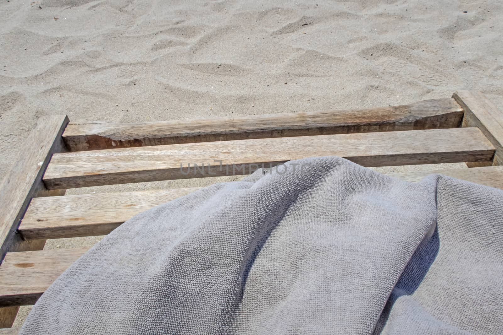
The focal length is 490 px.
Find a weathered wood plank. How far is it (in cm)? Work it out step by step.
Pixel: (263, 154)
Opposite edges: (46, 173), (490, 143)
Size in pixels = sqrt((490 - 46)^2 + (173 - 143)^2) = 445 px
Real size ≈ 56.0 cm
Distance from the camera = focal length * real size / size in pixels = 490 * 56.0 / 445 = 61.7 cm
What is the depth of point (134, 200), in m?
0.57
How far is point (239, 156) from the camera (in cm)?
61.9
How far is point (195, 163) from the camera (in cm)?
60.8
